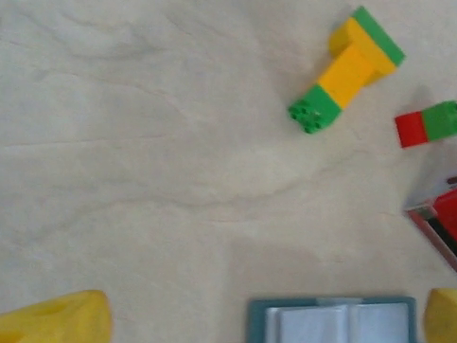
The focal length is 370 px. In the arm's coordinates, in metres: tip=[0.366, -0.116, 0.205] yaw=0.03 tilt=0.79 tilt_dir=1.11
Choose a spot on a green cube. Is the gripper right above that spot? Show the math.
Green cube: at (442, 118)
Where the gripper would land: (149, 275)
Offset right in the picture ~ 0.242 m
Offset up in the picture ~ 0.134 m
Picture right, in the arm's axes = (cos(yaw), sin(yaw)) = (cos(0.03), sin(0.03)) = (1.000, 0.030)
Picture up, in the arm's axes = (-sin(yaw), cos(yaw)) = (-0.030, 1.000)
Move = offset right * picture right + offset up * picture up = 0.242 * (1.000, 0.030) + 0.134 * (-0.030, 1.000) = (0.238, 0.141) m
New position = tip + move = (0.366, -0.116) + (0.238, 0.141) = (0.604, 0.025) m
Length of the move = sqrt(0.238**2 + 0.141**2) = 0.277 m
Lined up (within 0.02 m)? 0.277 >= 0.02, so no
